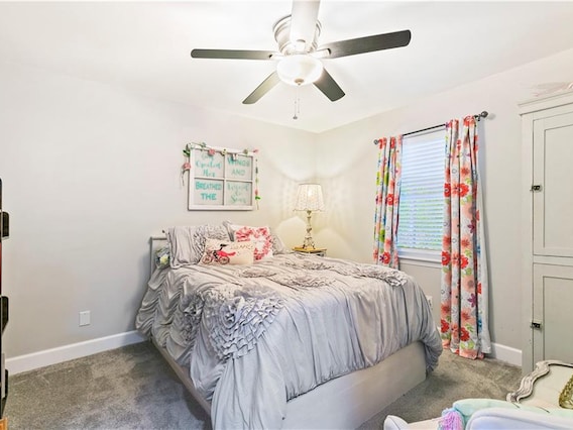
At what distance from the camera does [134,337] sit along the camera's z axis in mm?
2753

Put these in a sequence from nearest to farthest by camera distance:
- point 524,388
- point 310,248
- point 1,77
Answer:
1. point 524,388
2. point 1,77
3. point 310,248

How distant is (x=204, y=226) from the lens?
115 inches

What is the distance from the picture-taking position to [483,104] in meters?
2.57

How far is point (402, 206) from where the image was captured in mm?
3178

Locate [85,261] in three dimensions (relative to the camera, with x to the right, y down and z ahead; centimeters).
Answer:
(-177, 41, 254)

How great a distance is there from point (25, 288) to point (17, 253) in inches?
11.1

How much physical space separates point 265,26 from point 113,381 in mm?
2673

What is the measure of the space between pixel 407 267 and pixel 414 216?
1.83 ft

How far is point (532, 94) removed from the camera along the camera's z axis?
2.30m

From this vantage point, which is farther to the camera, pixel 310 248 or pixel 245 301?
pixel 310 248

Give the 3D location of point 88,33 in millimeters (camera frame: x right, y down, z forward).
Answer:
(-1318, -1203, 1924)

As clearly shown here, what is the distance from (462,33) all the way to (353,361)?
2.18 metres

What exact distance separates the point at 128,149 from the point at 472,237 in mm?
3250

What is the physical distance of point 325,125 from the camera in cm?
391

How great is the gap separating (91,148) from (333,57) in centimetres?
221

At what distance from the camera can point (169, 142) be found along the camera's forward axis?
2.99 m

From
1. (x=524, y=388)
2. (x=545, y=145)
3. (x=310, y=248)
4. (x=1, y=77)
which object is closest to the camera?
(x=524, y=388)

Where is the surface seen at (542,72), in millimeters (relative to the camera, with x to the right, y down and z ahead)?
(1998, -1115, 2251)

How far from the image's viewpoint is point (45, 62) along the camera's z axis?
2.26 meters

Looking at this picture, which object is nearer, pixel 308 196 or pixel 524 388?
pixel 524 388

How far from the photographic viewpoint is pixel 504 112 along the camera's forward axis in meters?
2.44

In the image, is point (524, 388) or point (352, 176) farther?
point (352, 176)
